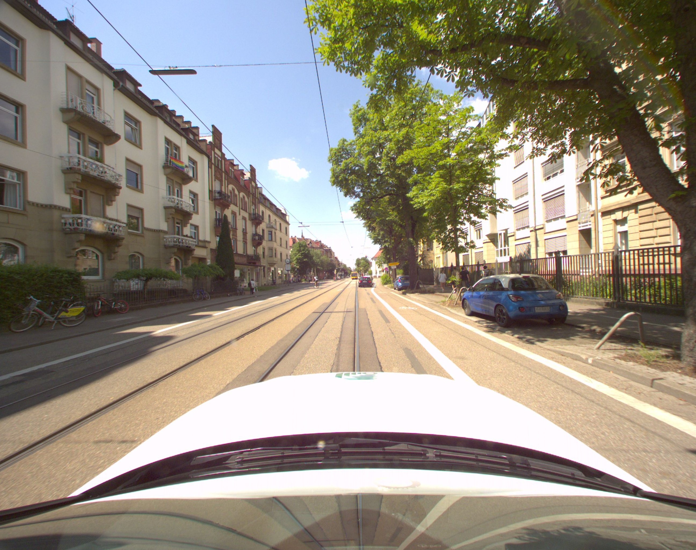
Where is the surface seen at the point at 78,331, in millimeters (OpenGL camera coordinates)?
(-8847, -1842, -8388)

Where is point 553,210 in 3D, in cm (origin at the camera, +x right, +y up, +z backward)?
(1507, 465, -1953)

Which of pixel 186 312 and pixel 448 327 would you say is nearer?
pixel 448 327

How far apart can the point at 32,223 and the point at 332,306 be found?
54.7ft

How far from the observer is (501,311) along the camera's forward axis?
756 cm

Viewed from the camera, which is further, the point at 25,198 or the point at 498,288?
the point at 25,198

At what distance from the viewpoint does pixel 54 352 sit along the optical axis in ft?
19.8

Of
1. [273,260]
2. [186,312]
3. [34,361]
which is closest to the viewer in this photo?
[34,361]

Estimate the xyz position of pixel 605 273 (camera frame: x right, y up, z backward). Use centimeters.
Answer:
(910, -1, -938)

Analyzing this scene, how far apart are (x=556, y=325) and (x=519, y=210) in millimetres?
20070

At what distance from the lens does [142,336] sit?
7.41 metres

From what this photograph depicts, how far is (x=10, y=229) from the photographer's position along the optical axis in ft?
42.7

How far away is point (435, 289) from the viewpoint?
893 inches

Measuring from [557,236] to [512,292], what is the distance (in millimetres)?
16225

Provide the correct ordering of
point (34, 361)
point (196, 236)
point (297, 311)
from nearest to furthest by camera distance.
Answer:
point (34, 361) < point (297, 311) < point (196, 236)

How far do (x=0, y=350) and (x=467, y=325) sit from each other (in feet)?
39.1

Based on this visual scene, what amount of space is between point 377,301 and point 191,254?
20347 millimetres

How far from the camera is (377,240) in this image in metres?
40.8

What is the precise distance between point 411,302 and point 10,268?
1603 cm

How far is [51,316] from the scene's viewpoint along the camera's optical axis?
854 cm

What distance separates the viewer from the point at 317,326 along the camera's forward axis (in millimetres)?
7827

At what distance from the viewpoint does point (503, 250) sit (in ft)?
88.7

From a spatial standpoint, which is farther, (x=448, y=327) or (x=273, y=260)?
(x=273, y=260)
